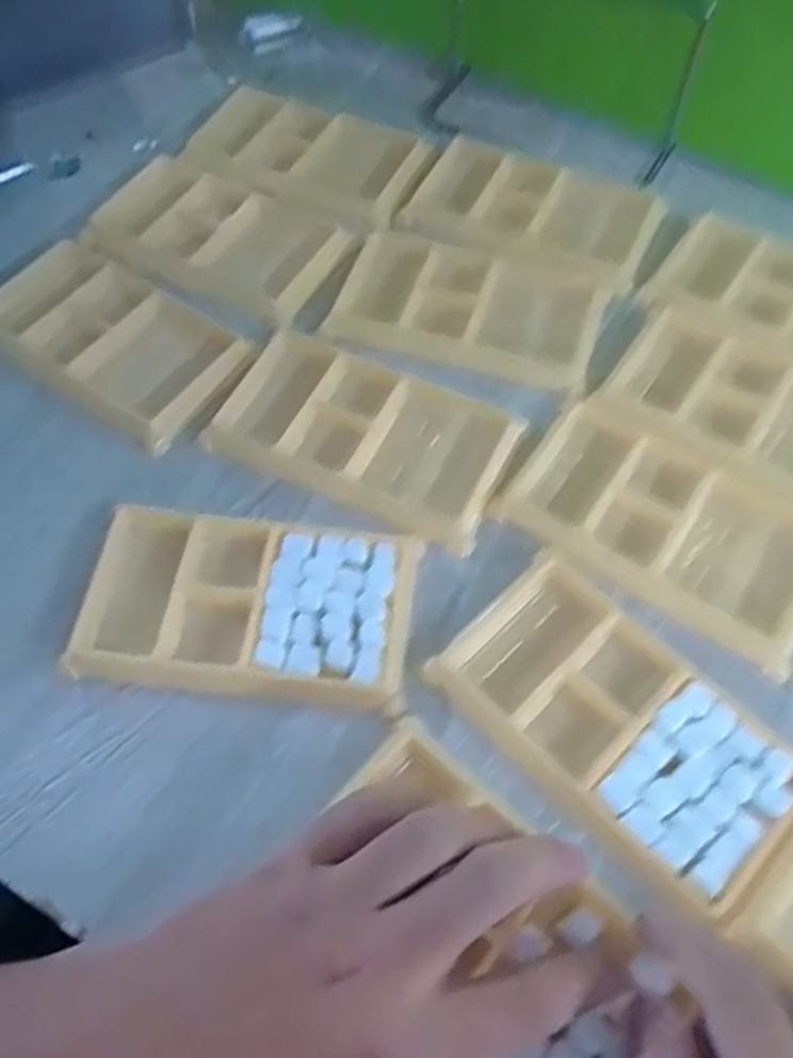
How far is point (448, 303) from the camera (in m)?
0.391
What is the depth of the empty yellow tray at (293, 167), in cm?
44.3
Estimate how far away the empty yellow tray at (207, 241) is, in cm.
40.9
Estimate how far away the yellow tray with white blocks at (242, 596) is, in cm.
31.6
